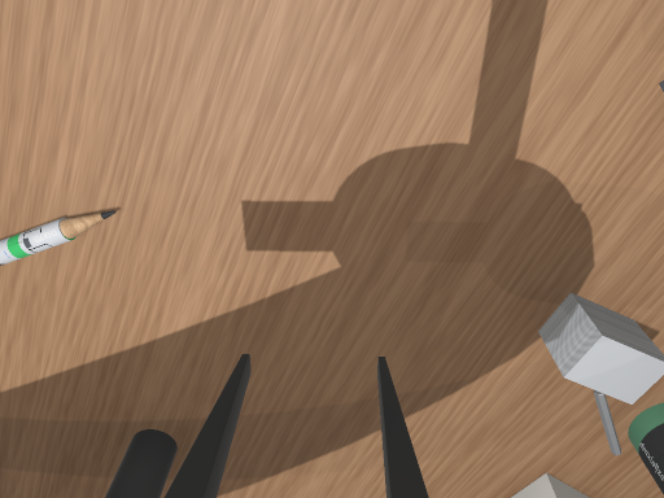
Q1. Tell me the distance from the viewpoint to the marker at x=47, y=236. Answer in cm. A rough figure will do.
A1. Roughly 28 cm

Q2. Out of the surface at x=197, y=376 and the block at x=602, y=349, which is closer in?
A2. The block at x=602, y=349

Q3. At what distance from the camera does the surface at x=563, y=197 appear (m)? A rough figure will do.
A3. Roughly 0.27 m

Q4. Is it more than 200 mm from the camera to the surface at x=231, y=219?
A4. Yes

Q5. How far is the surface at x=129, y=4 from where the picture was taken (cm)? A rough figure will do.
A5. Roughly 23 cm

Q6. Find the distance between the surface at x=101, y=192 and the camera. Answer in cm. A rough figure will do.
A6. Roughly 28 cm

